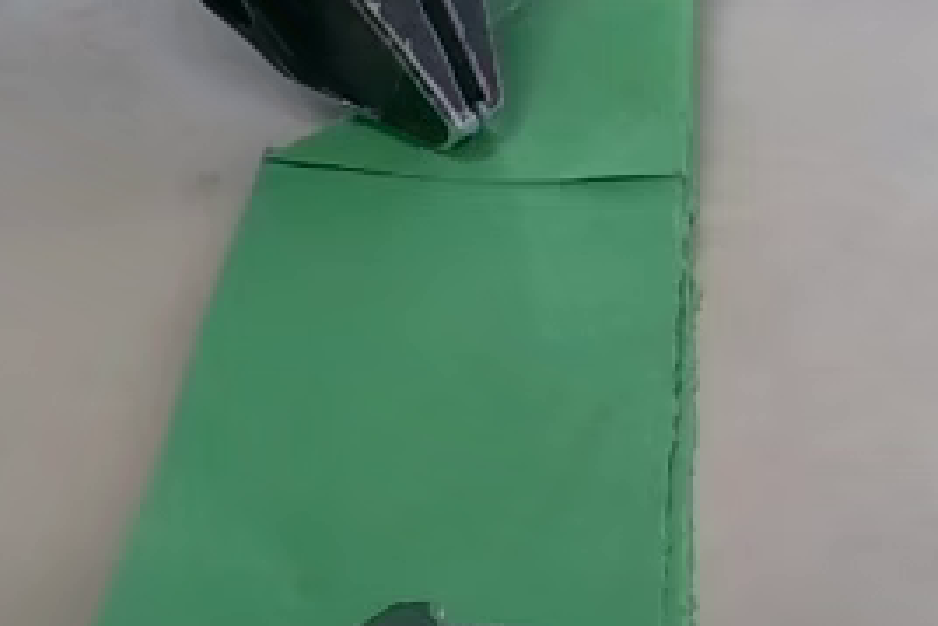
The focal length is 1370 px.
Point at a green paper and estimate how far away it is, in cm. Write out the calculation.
Pixel: (439, 382)
Edges: (198, 347), (688, 527)
Size in the image = √((688 - 198)² + (527 - 347)²) = 522 px
Real size ≈ 4.6 cm
Depth = focal length · real size / size in the image = 1370 · 4.6 / 522 = 12.1 cm
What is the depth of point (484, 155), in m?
0.13
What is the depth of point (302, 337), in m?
0.12
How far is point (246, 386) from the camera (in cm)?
12.2
